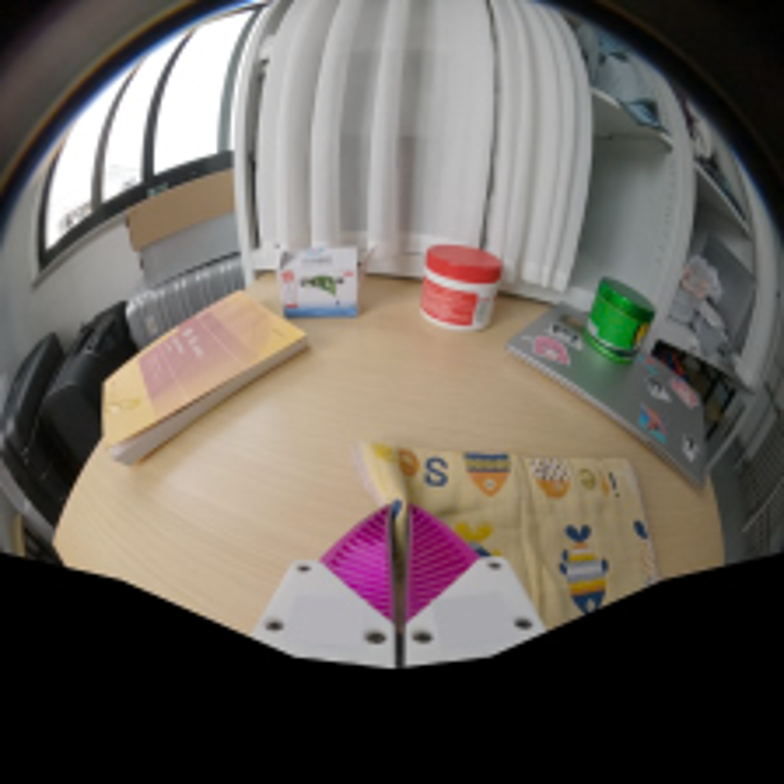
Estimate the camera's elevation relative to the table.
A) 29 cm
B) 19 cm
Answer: B
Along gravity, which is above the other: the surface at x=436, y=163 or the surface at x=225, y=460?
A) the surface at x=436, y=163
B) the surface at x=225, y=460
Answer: A
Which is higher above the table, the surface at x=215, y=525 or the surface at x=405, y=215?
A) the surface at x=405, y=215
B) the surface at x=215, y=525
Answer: A
